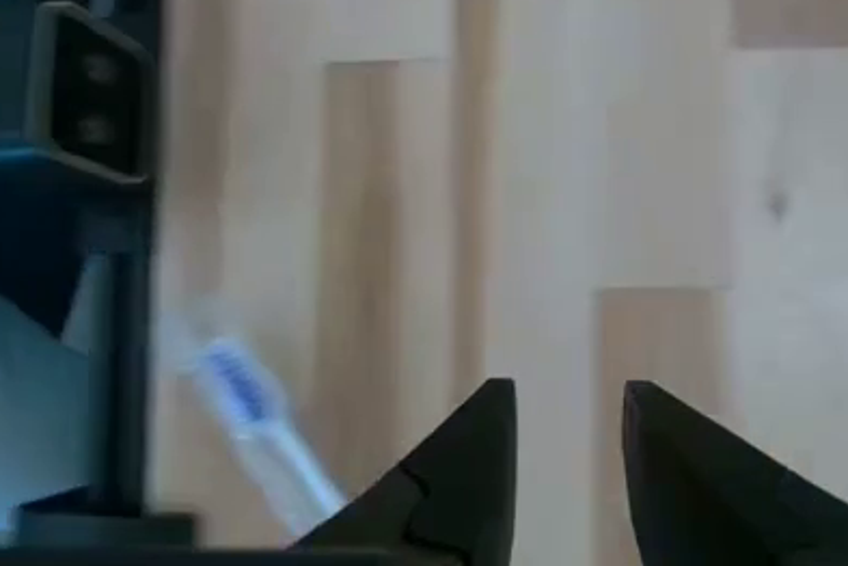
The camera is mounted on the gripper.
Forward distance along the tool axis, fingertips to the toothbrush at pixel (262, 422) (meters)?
Approx. 0.092 m.

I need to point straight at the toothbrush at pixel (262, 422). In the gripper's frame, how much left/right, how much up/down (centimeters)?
The gripper should go 8.5 cm left and 6.0 cm down.

